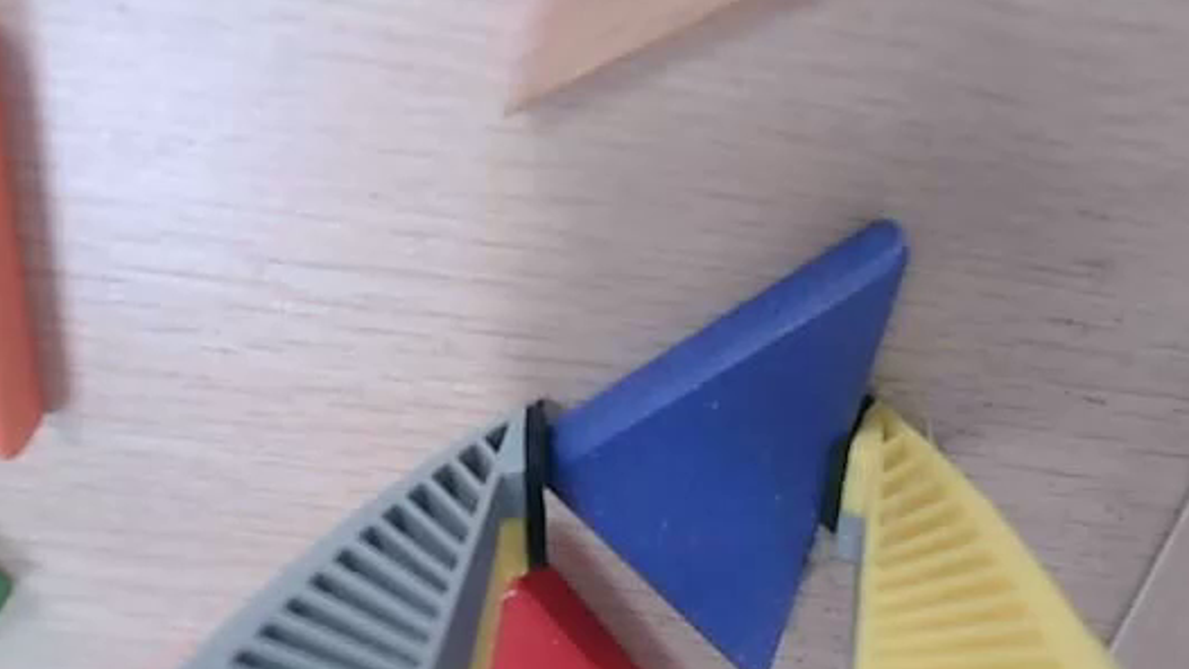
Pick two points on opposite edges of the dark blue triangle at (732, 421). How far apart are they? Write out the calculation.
True size ≈ 2.5 cm
Edges: (618, 383), (836, 457)
Apparent size = √((836 − 618)² + (457 − 383)²) = 230 px
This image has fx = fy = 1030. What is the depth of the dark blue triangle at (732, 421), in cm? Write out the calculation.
Distance = focal length × true size ÷ apparent size = 1030 × 2.5 ÷ 230 = 11.2 cm
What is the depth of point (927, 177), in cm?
9.5
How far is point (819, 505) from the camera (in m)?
0.118
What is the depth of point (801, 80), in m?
0.091
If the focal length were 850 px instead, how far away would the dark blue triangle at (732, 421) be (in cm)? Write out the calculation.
Distance = focal length × true size ÷ apparent size = 850 × 2.5 ÷ 230 = 9.2 cm
